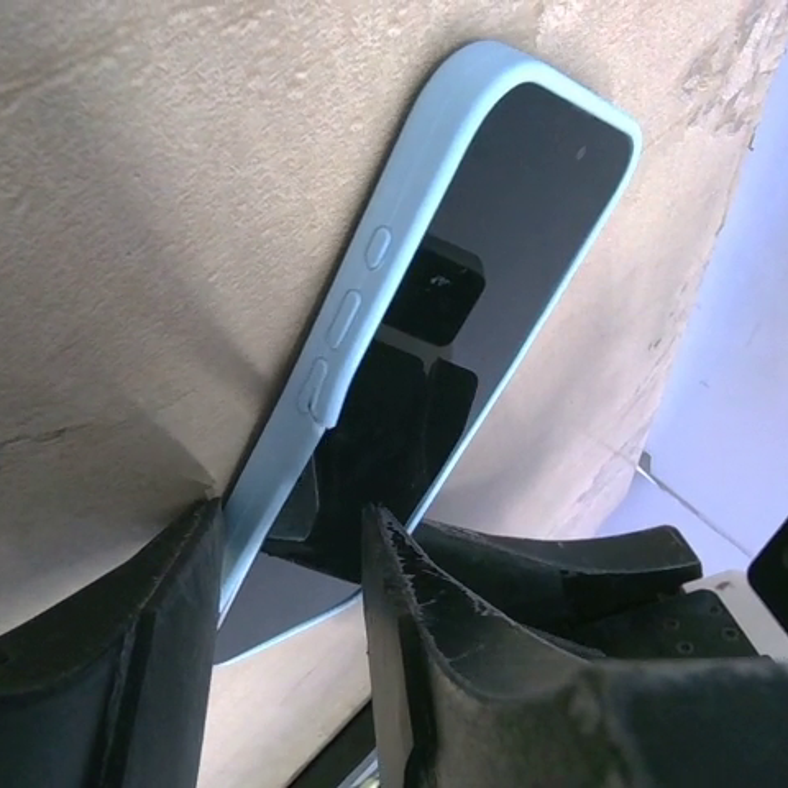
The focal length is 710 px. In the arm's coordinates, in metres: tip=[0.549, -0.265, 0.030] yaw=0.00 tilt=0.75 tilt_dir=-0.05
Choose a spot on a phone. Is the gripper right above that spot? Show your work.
Phone: at (514, 155)
Going straight down, the gripper lands at: (284, 509)
Error right in the image ≈ 0.054 m
Error up in the image ≈ 0.063 m
Image right, in the arm's axes = (cos(yaw), sin(yaw)) = (cos(0.00), sin(0.00)) = (1.000, 0.000)
Image up, in the arm's axes = (-sin(yaw), cos(yaw)) = (0.000, 1.000)
Move = error right * image right + error up * image up = 0.054 * (1.000, 0.000) + 0.063 * (0.000, 1.000) = (0.054, 0.063) m
Target = tip + move = (0.549, -0.265) + (0.054, 0.063) = (0.603, -0.202) m
Distance to move = sqrt(0.054^2 + 0.063^2) = 0.083 m
Lined up (within 0.02 m)? 0.083 >= 0.02, so no
